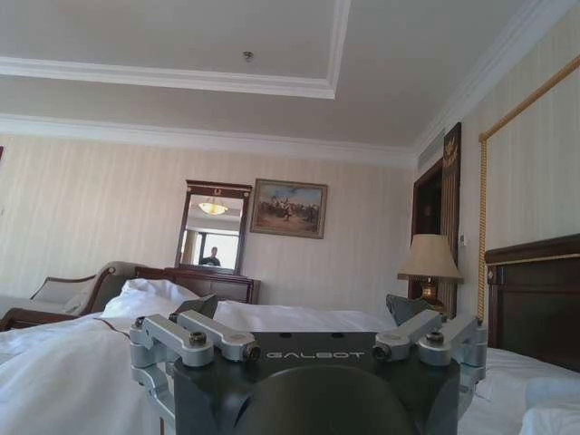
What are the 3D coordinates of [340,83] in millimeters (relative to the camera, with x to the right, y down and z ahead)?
(436, -1089, 2833)

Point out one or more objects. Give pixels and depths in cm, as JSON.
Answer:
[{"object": "white duvet", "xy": [64, 372], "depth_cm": 37.7}]

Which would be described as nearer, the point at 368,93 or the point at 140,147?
the point at 368,93

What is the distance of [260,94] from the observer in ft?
10.191

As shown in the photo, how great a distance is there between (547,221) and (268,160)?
2834 mm

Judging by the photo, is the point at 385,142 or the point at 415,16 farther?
the point at 385,142

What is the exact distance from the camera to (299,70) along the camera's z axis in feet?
9.504

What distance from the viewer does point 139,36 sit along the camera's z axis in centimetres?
266.1

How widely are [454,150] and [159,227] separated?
301.6cm

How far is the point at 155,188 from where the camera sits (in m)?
3.992

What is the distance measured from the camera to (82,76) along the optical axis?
10.298ft

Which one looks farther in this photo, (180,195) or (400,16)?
(180,195)

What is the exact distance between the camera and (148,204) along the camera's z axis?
3962 millimetres

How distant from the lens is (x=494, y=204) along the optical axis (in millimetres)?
2111

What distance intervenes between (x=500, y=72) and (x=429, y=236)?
112.5 cm

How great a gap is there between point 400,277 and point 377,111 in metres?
1.558

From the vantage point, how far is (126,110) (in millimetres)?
3710

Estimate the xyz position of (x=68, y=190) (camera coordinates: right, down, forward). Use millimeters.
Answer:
(-2487, -331, 4030)
